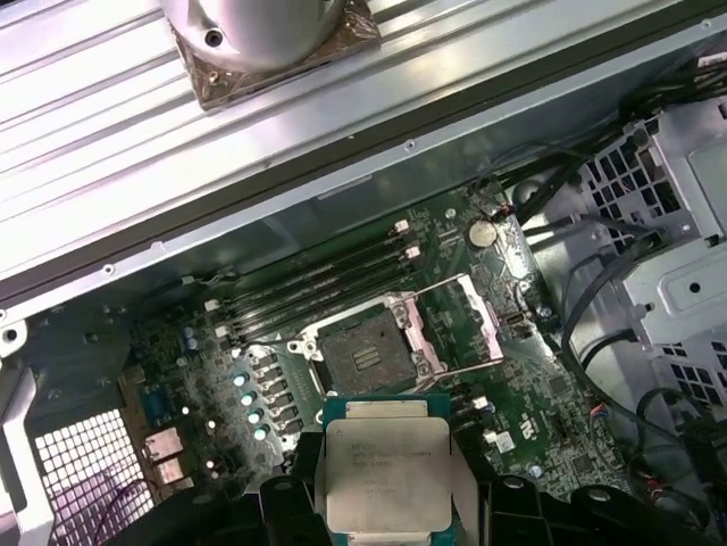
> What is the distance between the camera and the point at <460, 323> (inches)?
It's roughly 13.1 in from the lens.
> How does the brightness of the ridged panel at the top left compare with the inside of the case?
The panel is much brighter
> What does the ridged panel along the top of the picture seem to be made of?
Bare, silvery metal
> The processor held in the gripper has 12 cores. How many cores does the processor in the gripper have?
12 cores
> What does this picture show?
A black gripper holds a processor chip above an open computer case, with a green motherboard and an open, empty CPU socket below.
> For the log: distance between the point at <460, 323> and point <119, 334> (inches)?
They're about 9.1 in apart.
